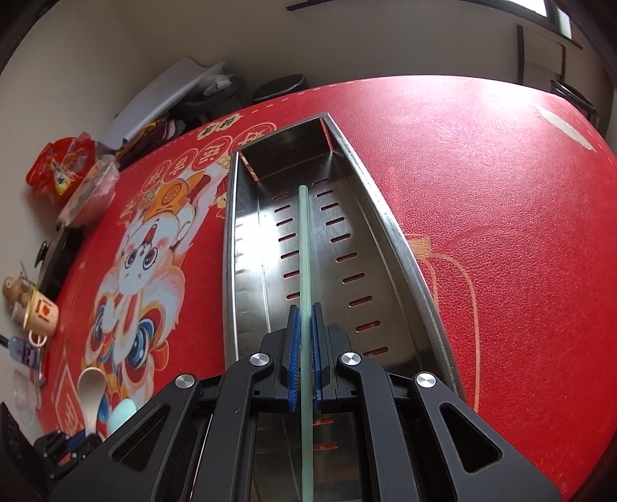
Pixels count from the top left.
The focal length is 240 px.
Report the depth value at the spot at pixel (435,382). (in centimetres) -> 6.1 centimetres.
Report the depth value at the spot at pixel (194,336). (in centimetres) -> 16.3 centimetres.
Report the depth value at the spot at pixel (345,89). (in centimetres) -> 29.5 centimetres.
